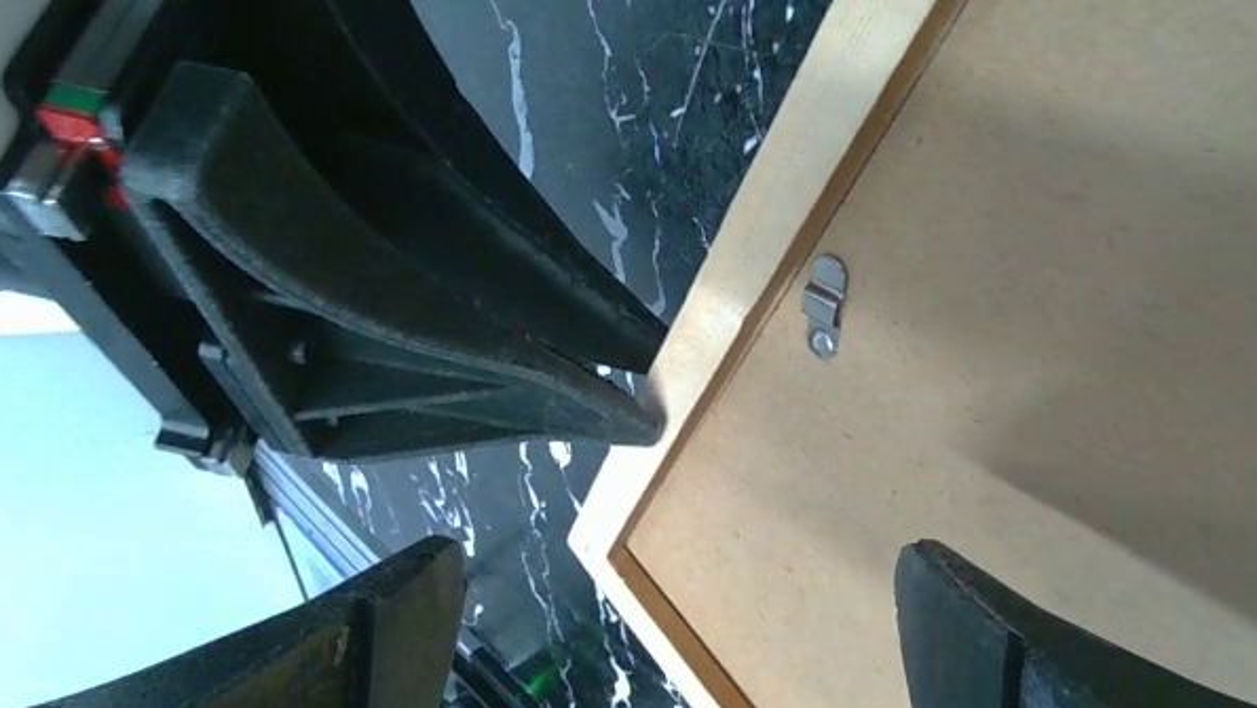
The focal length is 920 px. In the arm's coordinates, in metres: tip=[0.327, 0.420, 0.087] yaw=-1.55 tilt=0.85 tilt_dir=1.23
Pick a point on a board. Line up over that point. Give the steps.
Board: at (1201, 250)
Where the gripper would land: (881, 430)
Gap right in the picture ≈ 0.047 m
Gap up in the picture ≈ 0.051 m
Picture right, in the arm's axes = (cos(yaw), sin(yaw)) = (cos(-1.55), sin(-1.55)) = (0.021, -1.000)
Picture up, in the arm's axes = (-sin(yaw), cos(yaw)) = (1.000, 0.021)
Move = gap right × picture right + gap up × picture up = 0.047 × (0.021, -1.000) + 0.051 × (1.000, 0.021) = (0.052, -0.046) m
Target = tip + move = (0.327, 0.420) + (0.052, -0.046) = (0.379, 0.374) m
Length of the move = √(0.052² + (-0.046)²) = 0.069 m
Lined up to begin with (within 0.02 m)? 0.069 ≥ 0.02, so no
